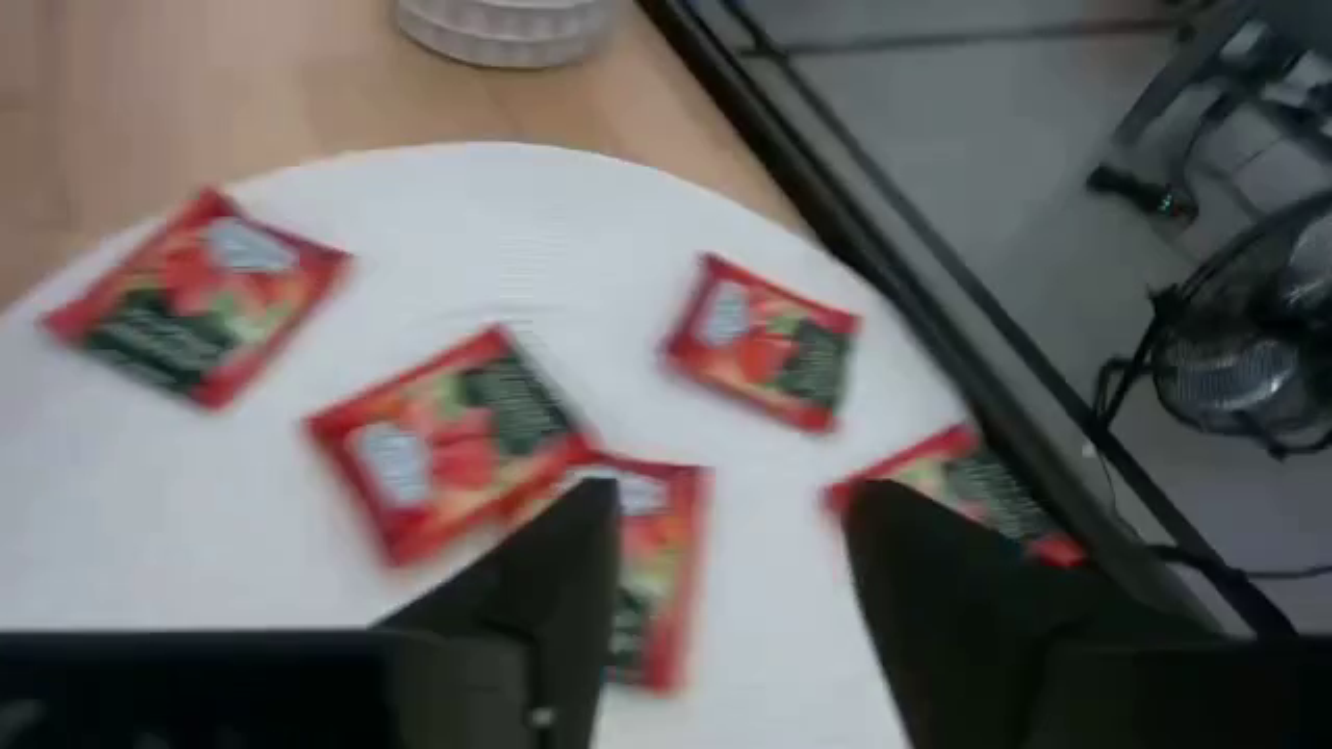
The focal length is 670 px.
Is the red tea sachet at (454, 437) small enough across to fit a 2 inches opening?
a. No
b. Yes

a. No

Estimate the distance between the camera and the red tea sachet at (454, 437).
a. 5.4 inches
b. 2.0 inches
c. 3.3 inches
d. 9.0 inches

d. 9.0 inches

